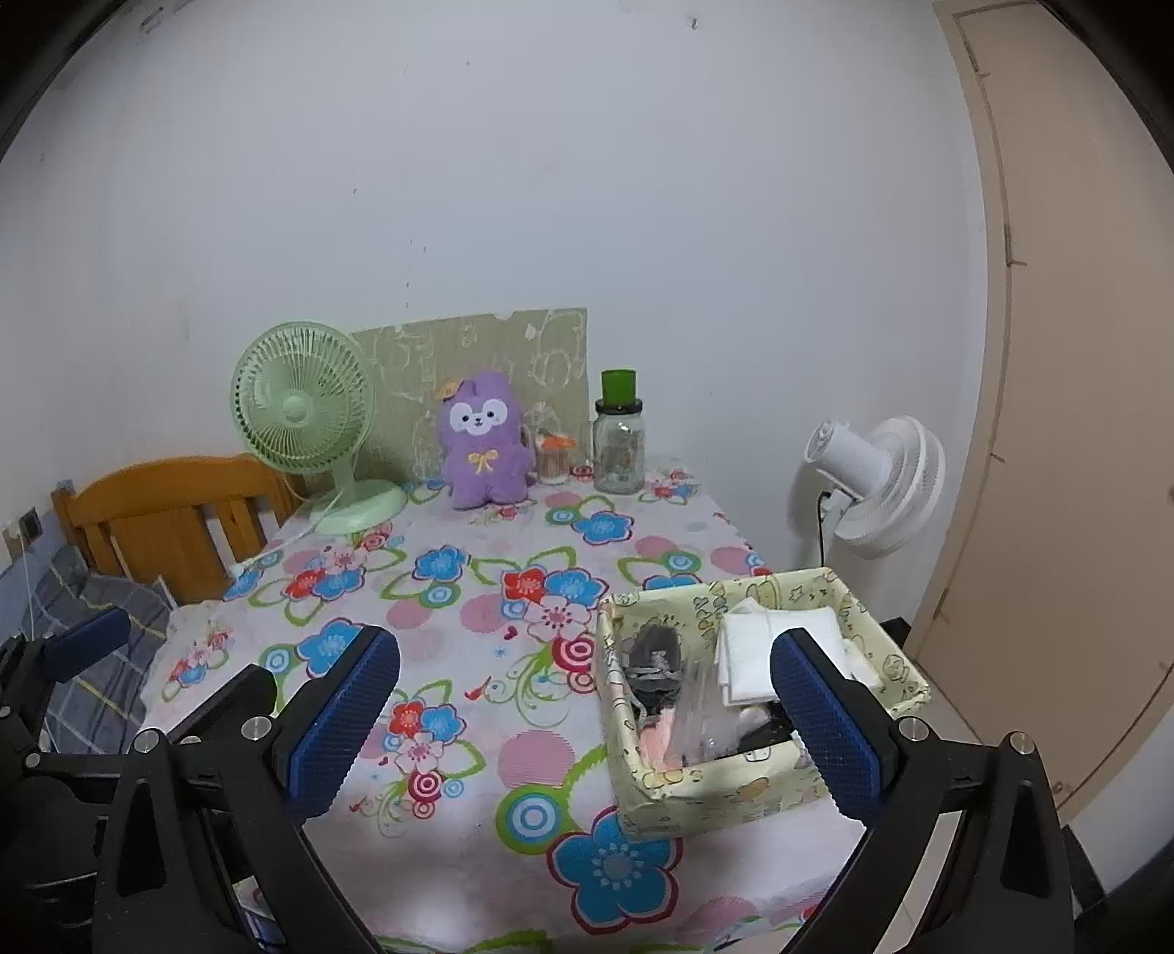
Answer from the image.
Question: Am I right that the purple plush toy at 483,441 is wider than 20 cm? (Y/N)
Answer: N.

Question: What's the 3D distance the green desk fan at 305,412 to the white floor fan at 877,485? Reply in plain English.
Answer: Approximately 93.3 cm.

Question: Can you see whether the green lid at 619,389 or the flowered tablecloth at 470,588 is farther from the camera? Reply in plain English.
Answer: That would be the green lid.

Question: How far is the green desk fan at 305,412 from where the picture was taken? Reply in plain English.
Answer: About 50.1 cm.

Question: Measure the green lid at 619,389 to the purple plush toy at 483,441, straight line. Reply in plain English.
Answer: Around 21.9 cm.

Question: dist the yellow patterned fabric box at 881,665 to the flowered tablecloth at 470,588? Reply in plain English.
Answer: About 42.1 cm, straight-line.

